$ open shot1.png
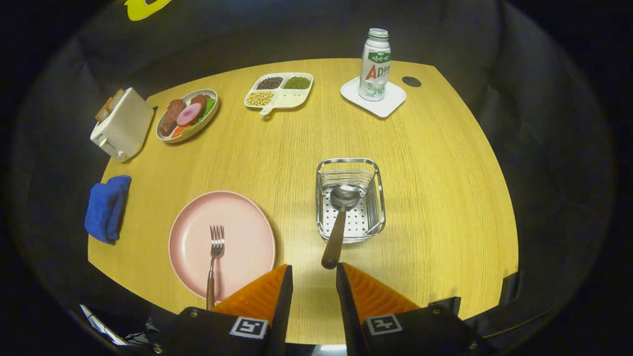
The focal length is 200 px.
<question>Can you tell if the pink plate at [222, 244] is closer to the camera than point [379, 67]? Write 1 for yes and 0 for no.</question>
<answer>1</answer>
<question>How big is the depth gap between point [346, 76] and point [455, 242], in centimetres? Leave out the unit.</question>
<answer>23.5</answer>
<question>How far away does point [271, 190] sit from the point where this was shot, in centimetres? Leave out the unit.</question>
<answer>33.1</answer>
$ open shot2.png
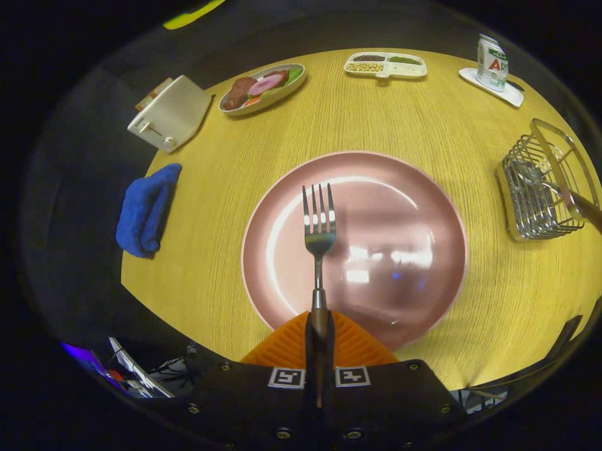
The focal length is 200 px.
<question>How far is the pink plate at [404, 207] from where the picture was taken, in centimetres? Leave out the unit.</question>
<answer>16.6</answer>
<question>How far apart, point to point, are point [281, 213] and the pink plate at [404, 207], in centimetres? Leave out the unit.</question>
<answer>12.2</answer>
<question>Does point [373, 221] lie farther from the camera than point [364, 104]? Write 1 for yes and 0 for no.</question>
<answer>0</answer>
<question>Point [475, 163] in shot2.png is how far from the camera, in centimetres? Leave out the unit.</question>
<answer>15.3</answer>
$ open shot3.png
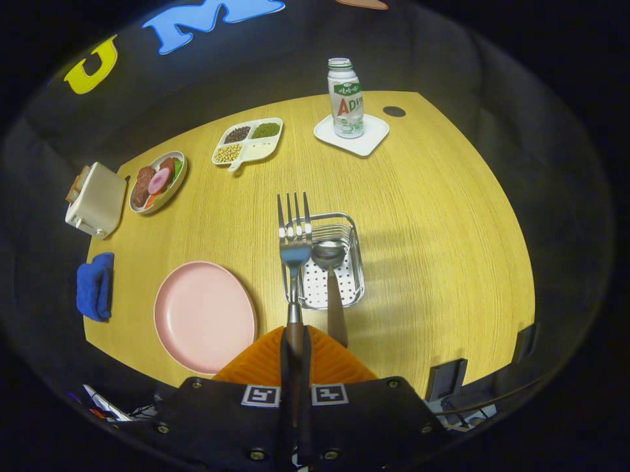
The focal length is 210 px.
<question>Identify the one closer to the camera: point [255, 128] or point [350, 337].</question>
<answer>point [350, 337]</answer>
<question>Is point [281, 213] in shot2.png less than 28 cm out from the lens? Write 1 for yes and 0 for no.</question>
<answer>1</answer>
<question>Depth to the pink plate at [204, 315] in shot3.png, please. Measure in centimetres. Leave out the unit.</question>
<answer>27.4</answer>
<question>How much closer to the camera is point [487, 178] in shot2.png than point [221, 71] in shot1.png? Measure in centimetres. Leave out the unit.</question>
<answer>41.5</answer>
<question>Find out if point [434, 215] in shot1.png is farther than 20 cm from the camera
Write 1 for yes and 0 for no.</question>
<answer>1</answer>
